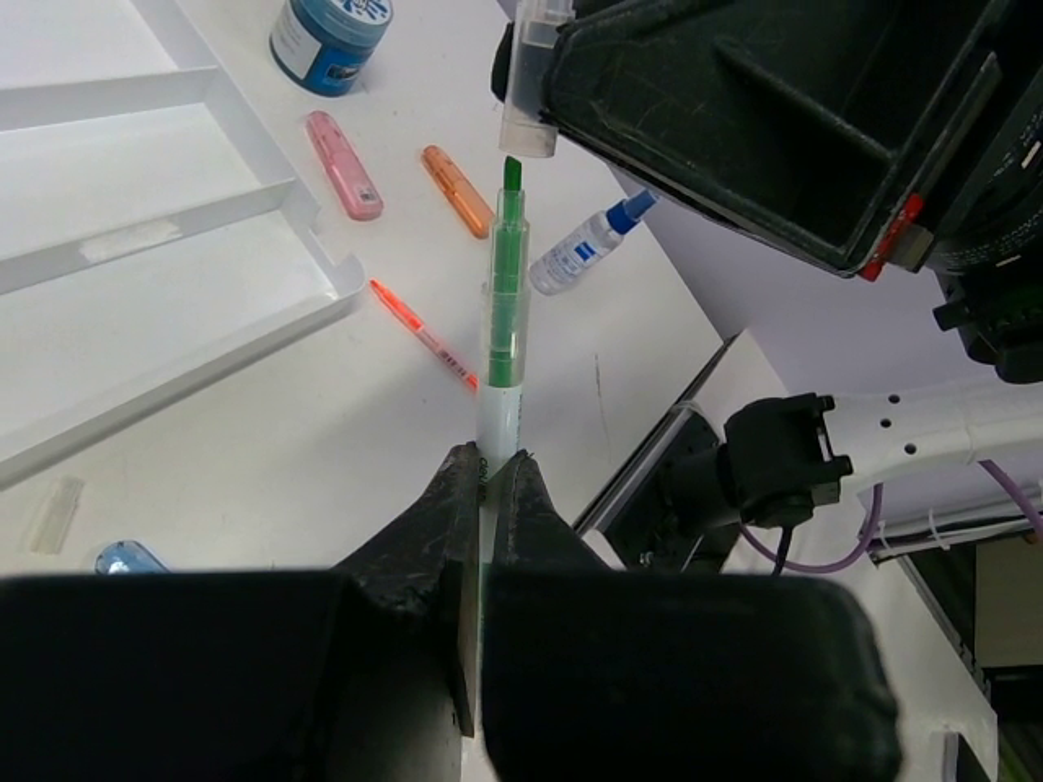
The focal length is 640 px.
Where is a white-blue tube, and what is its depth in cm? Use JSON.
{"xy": [582, 248], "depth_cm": 51.0}
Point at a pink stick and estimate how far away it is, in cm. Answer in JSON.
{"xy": [343, 166], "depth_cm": 44.5}
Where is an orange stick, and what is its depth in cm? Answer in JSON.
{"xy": [457, 189], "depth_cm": 51.3}
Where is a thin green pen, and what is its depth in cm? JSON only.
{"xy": [507, 285], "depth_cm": 11.3}
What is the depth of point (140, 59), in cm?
38.4
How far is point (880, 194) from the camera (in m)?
0.13
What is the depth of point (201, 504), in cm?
31.6
